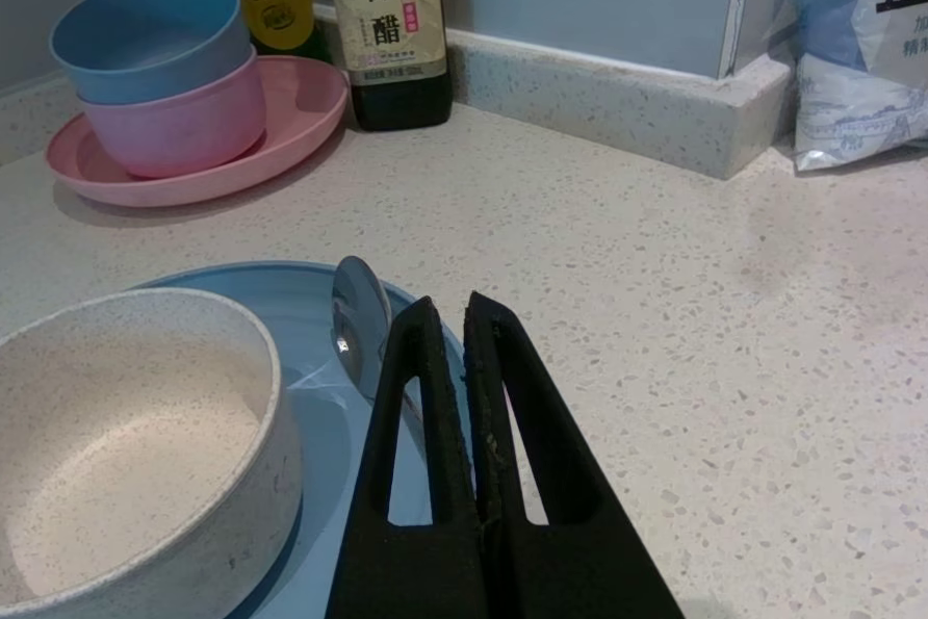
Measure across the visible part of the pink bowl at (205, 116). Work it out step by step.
Actual size ≈ 10.0 cm
Edges: (104, 147), (264, 99)
Size in the image = √((264 - 104)² + (147 - 99)²) = 167 px
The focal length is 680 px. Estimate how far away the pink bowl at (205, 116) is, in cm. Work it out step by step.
Depth = focal length × actual size / size in the image = 680 × 10.0 / 167 = 40.7 cm
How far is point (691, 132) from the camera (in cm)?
34.3
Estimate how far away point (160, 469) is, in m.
0.228
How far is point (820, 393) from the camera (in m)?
0.229
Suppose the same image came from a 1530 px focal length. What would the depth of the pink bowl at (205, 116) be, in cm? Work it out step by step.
Depth = focal length × actual size / size in the image = 1530 × 10.0 / 167 = 91.6 cm
